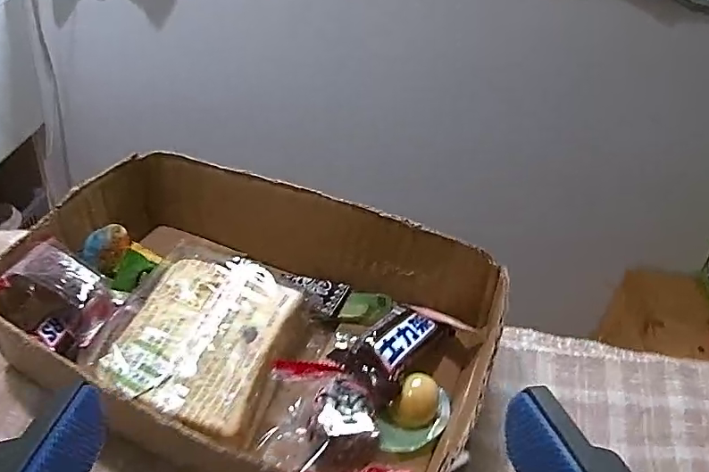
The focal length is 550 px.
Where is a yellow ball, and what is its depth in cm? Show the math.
Position in the image: (413, 409)
Opposite edges: (405, 429), (430, 376)
Span in pixels = sqrt((430 - 405)**2 + (429 - 376)**2) = 59 px
Physical span ~ 2.9 cm
Distance from the camera = focal length * physical span / span in pixels = 550 * 2.9 / 59 = 27.0 cm
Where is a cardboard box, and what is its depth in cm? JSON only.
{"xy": [161, 195], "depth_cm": 38.8}
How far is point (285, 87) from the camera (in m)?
0.72
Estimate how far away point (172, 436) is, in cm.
21.8
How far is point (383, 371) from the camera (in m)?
0.27
